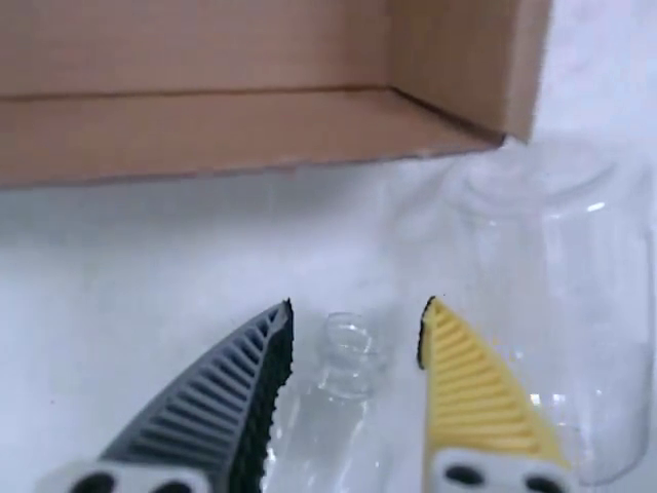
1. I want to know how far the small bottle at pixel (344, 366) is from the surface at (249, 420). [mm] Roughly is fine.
58
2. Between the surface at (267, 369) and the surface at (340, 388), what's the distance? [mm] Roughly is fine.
50
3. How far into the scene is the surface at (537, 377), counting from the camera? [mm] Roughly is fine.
159
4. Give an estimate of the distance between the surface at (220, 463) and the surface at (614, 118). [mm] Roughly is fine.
127
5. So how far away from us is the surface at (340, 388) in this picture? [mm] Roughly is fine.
150
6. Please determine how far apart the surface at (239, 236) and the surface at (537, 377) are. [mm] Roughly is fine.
112
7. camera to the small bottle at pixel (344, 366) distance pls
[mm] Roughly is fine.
146
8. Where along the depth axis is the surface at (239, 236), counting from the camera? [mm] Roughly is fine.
124
